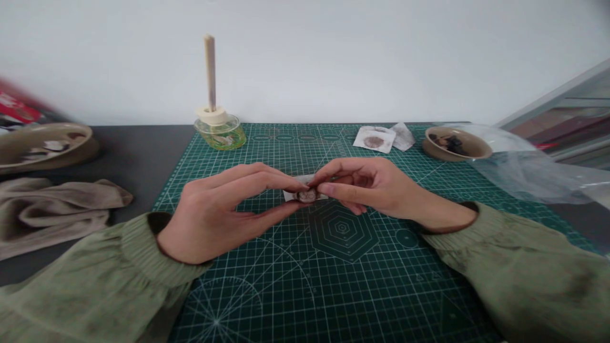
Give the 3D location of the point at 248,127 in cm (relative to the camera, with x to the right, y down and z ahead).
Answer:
(-11.9, -13.2, 32.7)

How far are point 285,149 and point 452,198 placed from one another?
301mm

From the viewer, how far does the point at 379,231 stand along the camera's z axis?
0.642ft

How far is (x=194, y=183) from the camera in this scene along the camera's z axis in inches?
4.59

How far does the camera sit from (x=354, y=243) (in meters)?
0.184

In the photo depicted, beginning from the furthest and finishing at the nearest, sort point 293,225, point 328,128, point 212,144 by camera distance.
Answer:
point 328,128
point 212,144
point 293,225

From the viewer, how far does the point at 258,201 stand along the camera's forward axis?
0.600 feet

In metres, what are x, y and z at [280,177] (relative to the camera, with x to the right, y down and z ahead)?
(-0.019, 0.006, 0.127)

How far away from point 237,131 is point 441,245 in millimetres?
344

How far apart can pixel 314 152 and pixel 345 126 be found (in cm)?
13.7

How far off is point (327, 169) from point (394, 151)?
0.222 meters

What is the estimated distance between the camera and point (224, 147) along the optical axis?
264mm

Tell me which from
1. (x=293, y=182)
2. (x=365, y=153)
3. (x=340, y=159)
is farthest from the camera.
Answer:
(x=365, y=153)

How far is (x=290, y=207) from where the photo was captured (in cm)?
15.2

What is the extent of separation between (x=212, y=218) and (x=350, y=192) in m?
0.115

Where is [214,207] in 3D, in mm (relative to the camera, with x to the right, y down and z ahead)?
(-59, 32, 100)

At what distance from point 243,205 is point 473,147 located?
424 millimetres

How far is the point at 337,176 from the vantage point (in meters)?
0.190

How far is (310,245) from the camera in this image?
7.11 inches

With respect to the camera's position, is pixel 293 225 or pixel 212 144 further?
pixel 212 144

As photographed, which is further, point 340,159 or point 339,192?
point 340,159

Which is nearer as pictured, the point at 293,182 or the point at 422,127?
the point at 293,182

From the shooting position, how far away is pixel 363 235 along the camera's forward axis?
0.192 meters
